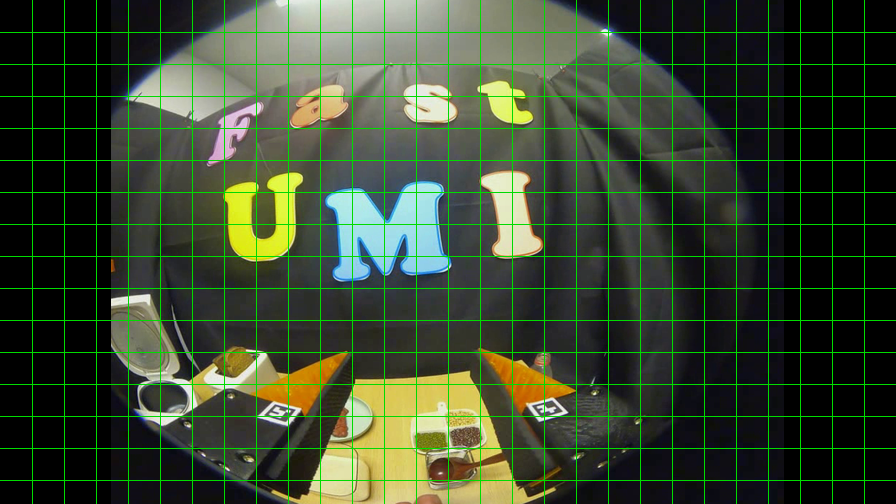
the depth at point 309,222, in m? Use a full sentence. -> Judging by eye, point 309,222 is 0.595 metres from the camera.
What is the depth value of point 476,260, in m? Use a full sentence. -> Relative to the camera, point 476,260 sits at a depth of 0.688 metres.
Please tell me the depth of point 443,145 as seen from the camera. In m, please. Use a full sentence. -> From the viewpoint of this photo, point 443,145 is 0.685 metres away.
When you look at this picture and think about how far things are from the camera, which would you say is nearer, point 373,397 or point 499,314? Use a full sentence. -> Depth-wise, of point 373,397 and point 499,314, the nearer is point 373,397.
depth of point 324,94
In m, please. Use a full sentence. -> The range from the camera to point 324,94 is 0.608 metres.
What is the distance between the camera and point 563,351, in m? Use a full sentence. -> From where the picture was taken, point 563,351 is about 0.690 metres away.
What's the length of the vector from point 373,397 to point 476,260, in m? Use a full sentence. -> Measured in 3D, the distance from point 373,397 to point 476,260 is 0.543 metres.
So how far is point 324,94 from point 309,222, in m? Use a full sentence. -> Between point 324,94 and point 309,222, the distance is 0.621 metres.
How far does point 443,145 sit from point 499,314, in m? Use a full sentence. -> Point 443,145 lies at a distance from point 499,314 of about 0.641 metres.
